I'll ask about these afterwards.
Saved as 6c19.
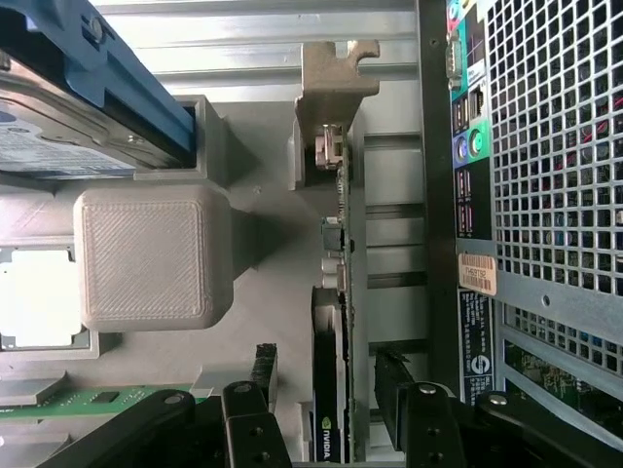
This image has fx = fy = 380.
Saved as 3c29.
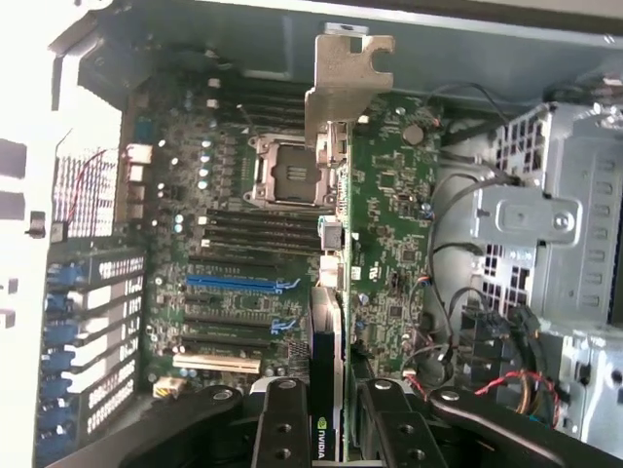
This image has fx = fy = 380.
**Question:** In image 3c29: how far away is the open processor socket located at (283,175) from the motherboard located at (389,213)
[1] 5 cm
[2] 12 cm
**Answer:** [2] 12 cm

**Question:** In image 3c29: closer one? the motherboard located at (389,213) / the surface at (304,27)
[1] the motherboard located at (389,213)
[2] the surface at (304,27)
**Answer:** [2] the surface at (304,27)

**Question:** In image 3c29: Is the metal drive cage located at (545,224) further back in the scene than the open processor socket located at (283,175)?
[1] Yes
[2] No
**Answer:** [2] No

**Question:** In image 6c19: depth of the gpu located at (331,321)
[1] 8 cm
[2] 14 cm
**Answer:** [2] 14 cm

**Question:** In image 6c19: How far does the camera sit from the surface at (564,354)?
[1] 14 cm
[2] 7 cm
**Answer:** [1] 14 cm

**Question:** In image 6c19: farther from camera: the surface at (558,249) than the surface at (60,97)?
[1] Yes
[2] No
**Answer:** [1] Yes

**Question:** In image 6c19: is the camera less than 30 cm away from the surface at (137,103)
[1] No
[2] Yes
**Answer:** [2] Yes

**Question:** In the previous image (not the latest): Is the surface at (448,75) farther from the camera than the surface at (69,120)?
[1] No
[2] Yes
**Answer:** [2] Yes

